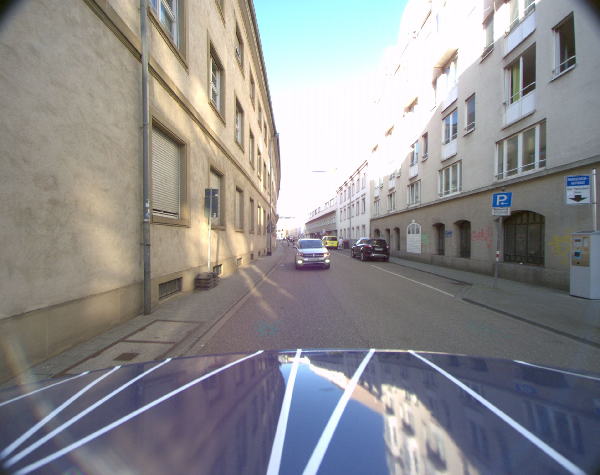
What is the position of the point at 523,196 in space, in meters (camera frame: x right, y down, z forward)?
(7.52, -1.37, 7.35)

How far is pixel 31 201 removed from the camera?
2.53m

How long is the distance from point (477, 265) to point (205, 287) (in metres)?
10.6

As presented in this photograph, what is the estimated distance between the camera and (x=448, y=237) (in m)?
11.0

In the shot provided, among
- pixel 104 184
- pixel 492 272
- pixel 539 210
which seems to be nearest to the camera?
pixel 104 184

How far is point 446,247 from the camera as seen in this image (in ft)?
36.6

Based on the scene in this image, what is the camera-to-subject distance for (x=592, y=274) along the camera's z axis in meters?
5.17

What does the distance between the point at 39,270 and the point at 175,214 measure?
3233 millimetres

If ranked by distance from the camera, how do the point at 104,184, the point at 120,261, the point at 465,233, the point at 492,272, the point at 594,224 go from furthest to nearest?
the point at 465,233
the point at 492,272
the point at 594,224
the point at 120,261
the point at 104,184

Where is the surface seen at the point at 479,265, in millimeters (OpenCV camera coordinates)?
(7473, 1152, 9031)

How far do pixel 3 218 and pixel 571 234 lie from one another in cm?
1123

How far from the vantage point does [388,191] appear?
1837 cm

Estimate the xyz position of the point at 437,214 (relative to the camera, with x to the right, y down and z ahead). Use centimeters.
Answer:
(752, -125, 1194)

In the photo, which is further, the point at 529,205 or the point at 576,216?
the point at 529,205

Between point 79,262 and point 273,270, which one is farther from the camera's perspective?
point 273,270

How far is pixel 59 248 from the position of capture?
2822 millimetres

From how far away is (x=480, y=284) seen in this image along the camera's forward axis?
8053 mm

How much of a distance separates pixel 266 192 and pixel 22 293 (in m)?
18.7

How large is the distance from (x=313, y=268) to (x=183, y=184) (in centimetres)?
655

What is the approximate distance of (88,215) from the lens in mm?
3204

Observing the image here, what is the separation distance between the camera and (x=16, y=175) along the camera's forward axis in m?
2.41

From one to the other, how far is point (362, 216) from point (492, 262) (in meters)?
17.4

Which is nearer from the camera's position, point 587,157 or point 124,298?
point 124,298
